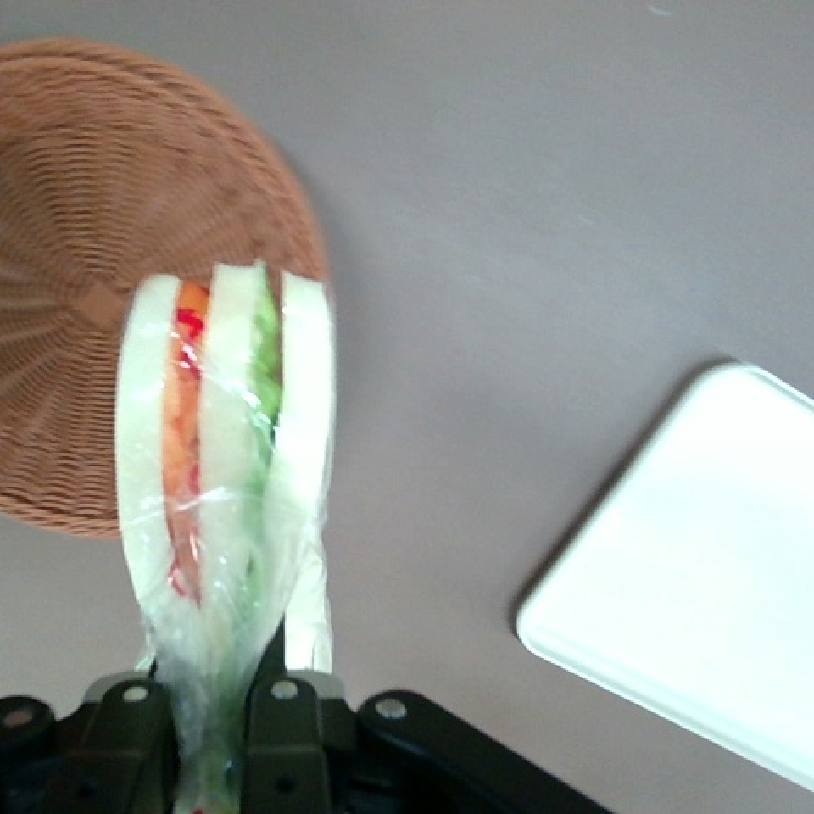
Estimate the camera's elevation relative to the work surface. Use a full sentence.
The camera is 43.9 centimeters above the work surface.

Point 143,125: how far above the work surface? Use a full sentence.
Relative to the work surface, the height of point 143,125 is 2.3 centimeters.

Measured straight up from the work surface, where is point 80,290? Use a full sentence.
Point 80,290 is 1.5 centimeters above the work surface.

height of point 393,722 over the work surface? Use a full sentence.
Measured up from the work surface, point 393,722 is at 35.3 centimeters.

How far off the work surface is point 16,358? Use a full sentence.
Relative to the work surface, the height of point 16,358 is 1.6 centimeters.

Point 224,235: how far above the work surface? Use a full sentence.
Point 224,235 is 1.6 centimeters above the work surface.

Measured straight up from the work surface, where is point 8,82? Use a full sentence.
Relative to the work surface, the height of point 8,82 is 4.8 centimeters.

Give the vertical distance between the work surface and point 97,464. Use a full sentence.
Measured up from the work surface, point 97,464 is at 1.8 centimeters.

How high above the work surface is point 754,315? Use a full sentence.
Point 754,315 is 0.0 centimeters above the work surface.

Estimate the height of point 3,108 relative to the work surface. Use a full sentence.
Point 3,108 is 3.5 centimeters above the work surface.

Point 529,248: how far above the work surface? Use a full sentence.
Relative to the work surface, the height of point 529,248 is 0.0 centimeters.

